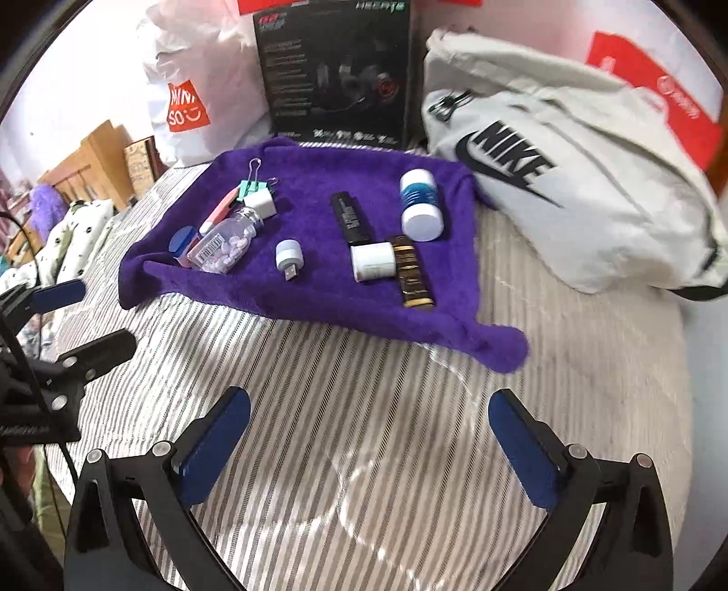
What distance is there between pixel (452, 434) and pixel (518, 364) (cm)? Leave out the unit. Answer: 7.0
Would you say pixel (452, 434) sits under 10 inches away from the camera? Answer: Yep.
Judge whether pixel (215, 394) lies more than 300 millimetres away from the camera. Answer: Nope.
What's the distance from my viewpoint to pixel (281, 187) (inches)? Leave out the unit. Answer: 12.2
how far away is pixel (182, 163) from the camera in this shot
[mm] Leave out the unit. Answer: 363
